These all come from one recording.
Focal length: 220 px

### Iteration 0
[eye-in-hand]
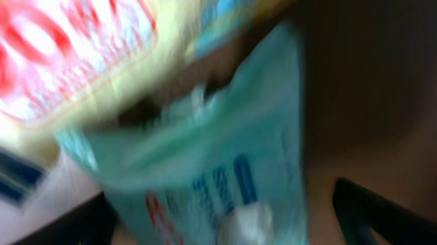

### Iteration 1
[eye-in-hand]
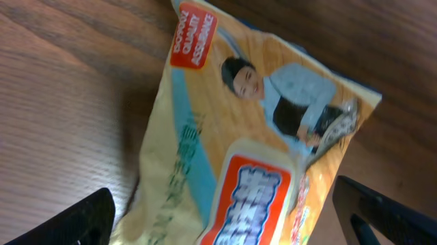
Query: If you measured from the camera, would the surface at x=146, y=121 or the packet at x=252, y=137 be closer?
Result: The packet at x=252, y=137
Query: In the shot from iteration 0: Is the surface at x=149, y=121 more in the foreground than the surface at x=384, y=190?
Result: Yes
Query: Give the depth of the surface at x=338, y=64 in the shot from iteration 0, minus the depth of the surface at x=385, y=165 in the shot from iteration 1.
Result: -54 mm
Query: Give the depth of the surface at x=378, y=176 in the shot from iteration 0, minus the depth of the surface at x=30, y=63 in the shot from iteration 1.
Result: 20 mm
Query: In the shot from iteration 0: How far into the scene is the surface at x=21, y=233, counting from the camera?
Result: Approximately 91 mm
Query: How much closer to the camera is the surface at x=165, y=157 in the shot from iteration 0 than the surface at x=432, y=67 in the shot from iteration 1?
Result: 71 mm
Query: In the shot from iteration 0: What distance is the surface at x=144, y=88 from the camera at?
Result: Approximately 82 mm
